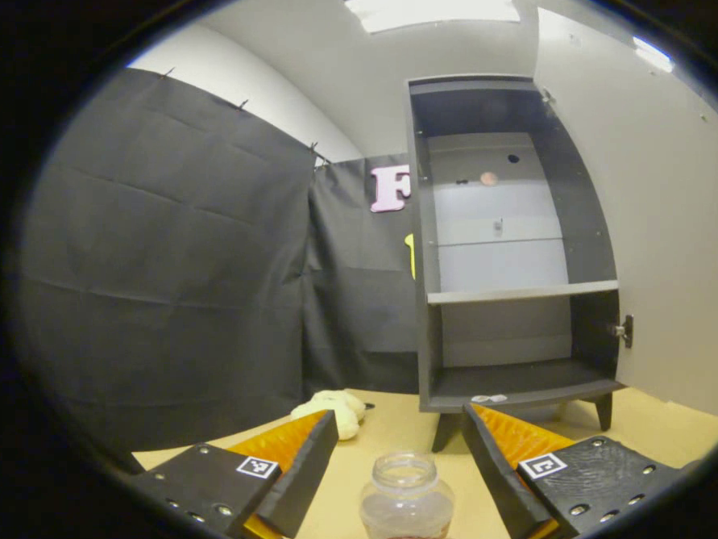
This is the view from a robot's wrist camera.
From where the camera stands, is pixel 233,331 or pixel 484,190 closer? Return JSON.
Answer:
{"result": "pixel 484,190"}
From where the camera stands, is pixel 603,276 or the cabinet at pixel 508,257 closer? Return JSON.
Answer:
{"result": "pixel 603,276"}
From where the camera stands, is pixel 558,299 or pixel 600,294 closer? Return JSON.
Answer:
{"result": "pixel 600,294"}
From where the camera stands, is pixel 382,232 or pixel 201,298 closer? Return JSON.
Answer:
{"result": "pixel 201,298"}
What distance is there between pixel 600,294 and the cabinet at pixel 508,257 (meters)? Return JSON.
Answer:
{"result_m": 0.318}
